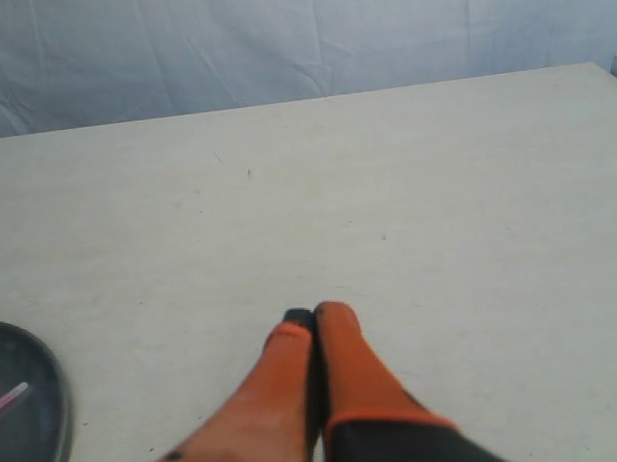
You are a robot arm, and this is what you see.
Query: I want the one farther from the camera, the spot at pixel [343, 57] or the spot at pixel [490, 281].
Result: the spot at pixel [343, 57]
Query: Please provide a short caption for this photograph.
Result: A robotic gripper reaches over a nearly empty, light-coloured table.
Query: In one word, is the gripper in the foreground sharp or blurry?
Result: Blurry
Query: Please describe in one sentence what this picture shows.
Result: An orange and black gripper extends over a pale, mostly bare tabletop, with part of a dark, round-edged object holding a thin pinkish item at the lower left and a bluish-grey sheet-like backdrop behind the table.
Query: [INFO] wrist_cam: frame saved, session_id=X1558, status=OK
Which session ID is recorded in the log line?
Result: The recorded session ID is X1558.
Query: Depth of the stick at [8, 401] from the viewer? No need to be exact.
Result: 30 cm
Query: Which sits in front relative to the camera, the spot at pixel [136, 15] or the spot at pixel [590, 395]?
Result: the spot at pixel [590, 395]
